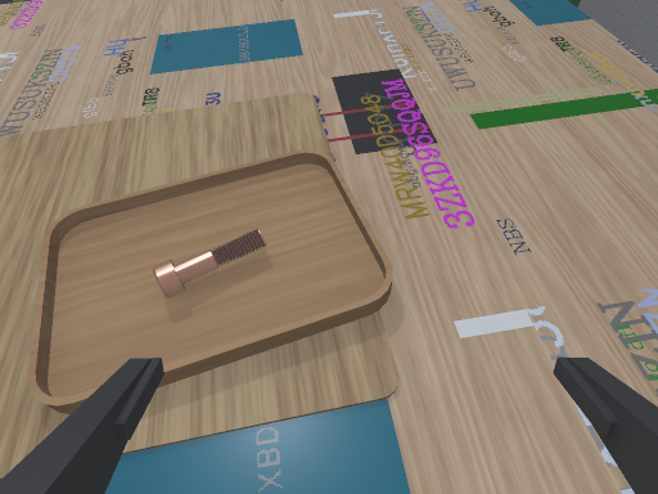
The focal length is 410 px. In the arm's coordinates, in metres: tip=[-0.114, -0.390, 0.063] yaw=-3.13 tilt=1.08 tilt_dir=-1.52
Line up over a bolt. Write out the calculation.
Bolt: pixel (203, 263)
Spot straight below the gripper: (357, 449)
Offset right in the image ≈ -0.078 m
Offset up in the image ≈ 0.088 m
Image right, in the arm's axes = (cos(yaw), sin(yaw)) = (cos(-3.13), sin(-3.13)) = (-1.000, -0.012)
Image up, in the arm's axes = (-sin(yaw), cos(yaw)) = (0.012, -1.000)
Move = offset right * image right + offset up * image up = -0.078 * (-1.000, -0.012) + 0.088 * (0.012, -1.000) = (0.079, -0.087) m
New position = tip + move = (-0.114, -0.390) + (0.079, -0.087) = (-0.035, -0.477) m
Distance to move = sqrt(0.079^2 + (-0.087)^2) = 0.118 m
Lined up to begin with (within 0.02 m)? 0.118 >= 0.02, so no
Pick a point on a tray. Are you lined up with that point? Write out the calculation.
Tray: pixel (225, 304)
Spot straight below the gripper: (357, 449)
Offset right in the image ≈ -0.067 m
Offset up in the image ≈ 0.071 m
Image right, in the arm's axes = (cos(yaw), sin(yaw)) = (cos(-3.13), sin(-3.13)) = (-1.000, -0.012)
Image up, in the arm's axes = (-sin(yaw), cos(yaw)) = (0.012, -1.000)
Move = offset right * image right + offset up * image up = -0.067 * (-1.000, -0.012) + 0.071 * (0.012, -1.000) = (0.068, -0.070) m
New position = tip + move = (-0.114, -0.390) + (0.068, -0.070) = (-0.046, -0.460) m
Distance to move = sqrt(0.068^2 + (-0.070)^2) = 0.098 m
Lined up (within 0.02 m)? 0.098 >= 0.02, so no
